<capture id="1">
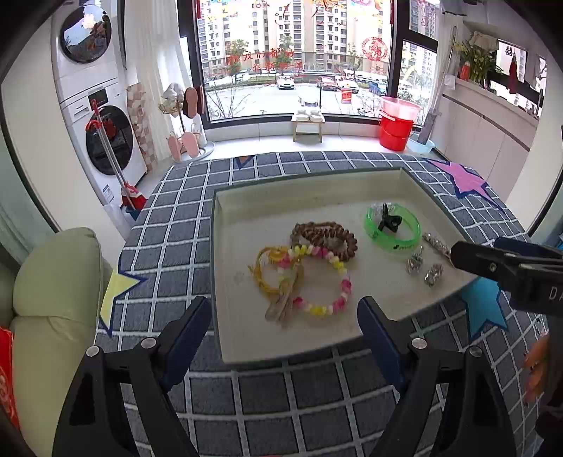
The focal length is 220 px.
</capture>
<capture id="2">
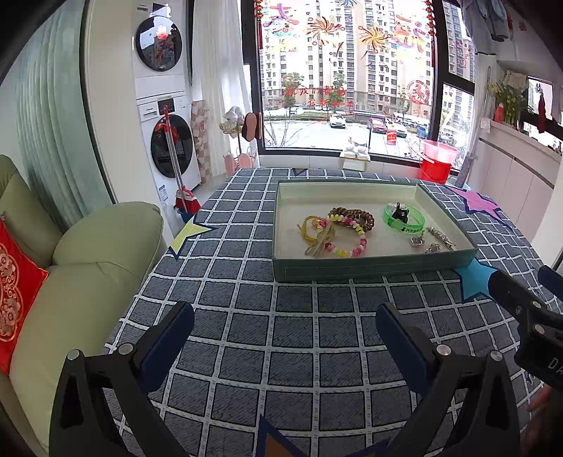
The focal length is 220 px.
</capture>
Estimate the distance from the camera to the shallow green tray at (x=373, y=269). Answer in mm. ~229 mm
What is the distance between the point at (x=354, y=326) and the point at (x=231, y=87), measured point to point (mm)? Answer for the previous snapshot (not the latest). ~2024 mm
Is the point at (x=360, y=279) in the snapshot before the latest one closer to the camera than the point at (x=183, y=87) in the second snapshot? yes
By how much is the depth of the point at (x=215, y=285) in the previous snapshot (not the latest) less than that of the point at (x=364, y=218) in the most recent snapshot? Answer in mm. 137 mm
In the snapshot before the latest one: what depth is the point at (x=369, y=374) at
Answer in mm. ~146 mm
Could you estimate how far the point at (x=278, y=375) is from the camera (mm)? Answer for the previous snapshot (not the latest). ~151 mm
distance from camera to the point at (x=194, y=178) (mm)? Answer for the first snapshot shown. ~348 mm
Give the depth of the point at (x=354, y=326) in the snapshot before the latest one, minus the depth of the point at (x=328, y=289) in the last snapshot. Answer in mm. -57 mm
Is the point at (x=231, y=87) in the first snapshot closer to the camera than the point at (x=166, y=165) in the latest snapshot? no
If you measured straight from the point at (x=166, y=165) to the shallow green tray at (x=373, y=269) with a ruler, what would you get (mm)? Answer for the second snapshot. ~1546 mm
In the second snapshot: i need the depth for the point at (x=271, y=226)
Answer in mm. ~332 mm
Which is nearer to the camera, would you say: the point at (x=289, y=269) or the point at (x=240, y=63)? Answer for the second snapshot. the point at (x=289, y=269)
